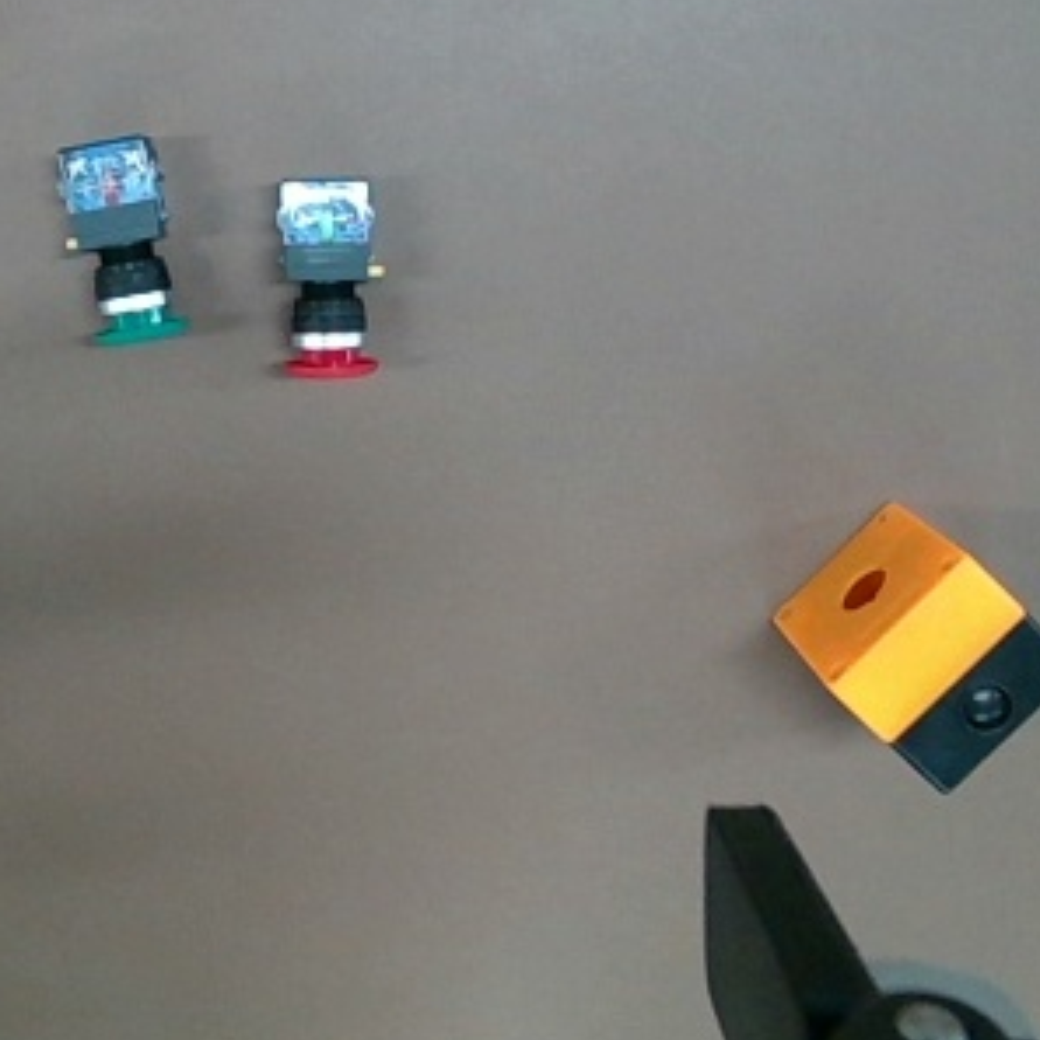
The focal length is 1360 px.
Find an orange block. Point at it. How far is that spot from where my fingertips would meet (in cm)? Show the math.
Where the fingertips would meet: at (307, 835), depth ≈ 16.4 cm
Orange block: at (891, 625), depth ≈ 50.5 cm
Ahead = object depth - fingertip depth = 50.5 - 16.4 = 34.1 cm
Right of the fingertips ≈ 19.5 cm
Down from the fingertips ≈ 4.6 cm
Total distance = √(ahead² + right² + down²) = √(34.1² + 19.5² + 4.6²) = 39.6 cm
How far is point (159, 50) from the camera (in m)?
0.530
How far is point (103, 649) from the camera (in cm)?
56.9
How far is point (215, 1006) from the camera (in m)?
0.598
